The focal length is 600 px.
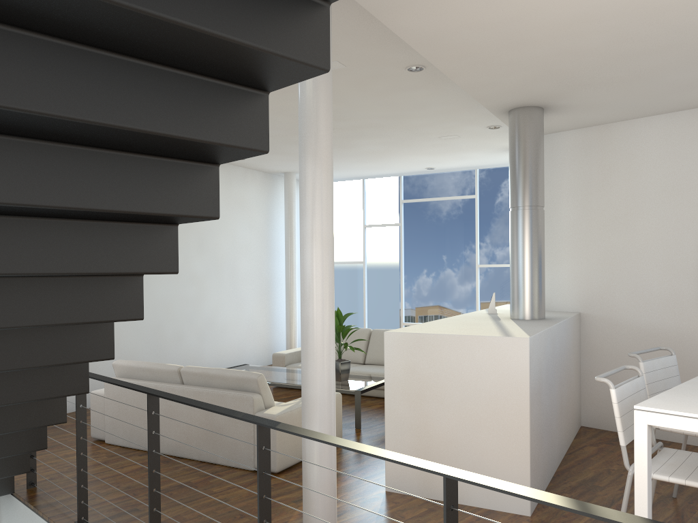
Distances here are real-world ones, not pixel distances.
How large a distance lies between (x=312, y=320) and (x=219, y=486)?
1318 millimetres

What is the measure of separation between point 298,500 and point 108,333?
136 centimetres

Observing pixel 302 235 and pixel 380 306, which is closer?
pixel 302 235

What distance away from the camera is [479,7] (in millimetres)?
2383

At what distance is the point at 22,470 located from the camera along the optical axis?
303 cm

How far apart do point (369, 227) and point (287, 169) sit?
1440 mm

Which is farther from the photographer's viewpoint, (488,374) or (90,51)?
(488,374)

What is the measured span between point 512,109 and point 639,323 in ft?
5.64

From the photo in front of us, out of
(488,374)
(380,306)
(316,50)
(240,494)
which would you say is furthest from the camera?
(380,306)

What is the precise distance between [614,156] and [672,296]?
41.6 inches

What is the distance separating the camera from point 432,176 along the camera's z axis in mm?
7733

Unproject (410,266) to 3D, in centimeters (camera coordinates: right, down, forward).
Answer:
(81, -14, 789)

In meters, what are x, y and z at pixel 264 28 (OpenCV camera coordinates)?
(-0.19, -0.56, 1.35)

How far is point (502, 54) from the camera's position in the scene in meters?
2.90

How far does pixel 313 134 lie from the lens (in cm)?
255

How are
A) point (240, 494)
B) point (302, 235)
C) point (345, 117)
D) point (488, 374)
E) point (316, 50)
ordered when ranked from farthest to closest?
point (345, 117)
point (240, 494)
point (488, 374)
point (302, 235)
point (316, 50)

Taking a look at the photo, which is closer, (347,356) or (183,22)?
(183,22)

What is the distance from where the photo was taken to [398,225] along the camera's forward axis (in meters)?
7.93

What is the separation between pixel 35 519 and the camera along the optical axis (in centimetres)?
300

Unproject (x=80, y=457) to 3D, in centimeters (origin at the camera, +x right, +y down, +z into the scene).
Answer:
(-125, 84, 280)

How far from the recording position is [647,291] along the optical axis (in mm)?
4143

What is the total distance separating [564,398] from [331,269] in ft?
6.55

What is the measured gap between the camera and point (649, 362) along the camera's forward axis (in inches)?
112
